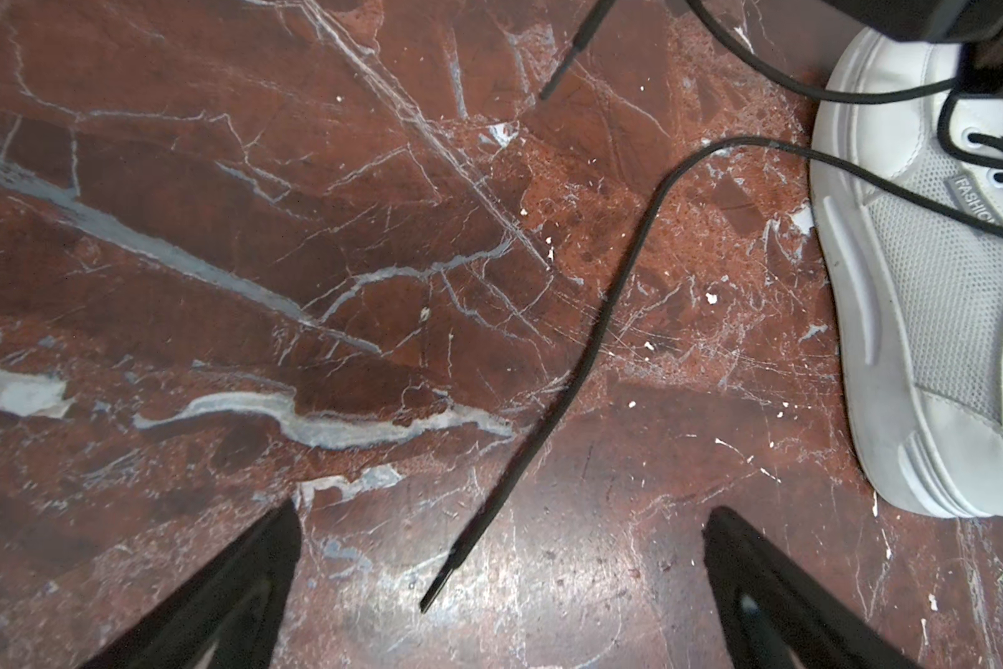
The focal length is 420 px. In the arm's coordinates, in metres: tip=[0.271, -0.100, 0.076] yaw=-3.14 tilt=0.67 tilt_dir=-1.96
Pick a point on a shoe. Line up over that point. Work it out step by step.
Shoe: at (969, 324)
Going straight down, the gripper lands at: (441, 463)
Error right in the picture ≈ 0.215 m
Error up in the picture ≈ 0.051 m
Picture right, in the arm's axes = (cos(yaw), sin(yaw)) = (cos(-3.14), sin(-3.14)) = (-1.000, -0.002)
Picture up, in the arm's axes = (-sin(yaw), cos(yaw)) = (0.002, -1.000)
Move = error right × picture right + error up × picture up = 0.215 × (-1.000, -0.002) + 0.051 × (0.002, -1.000) = (-0.215, -0.051) m
New position = tip + move = (0.271, -0.100) + (-0.215, -0.051) = (0.056, -0.151) m
Length of the move = √((-0.215)² + (-0.051)²) = 0.221 m
Lined up before the move (within 0.02 m)? 0.221 ≥ 0.02, so no
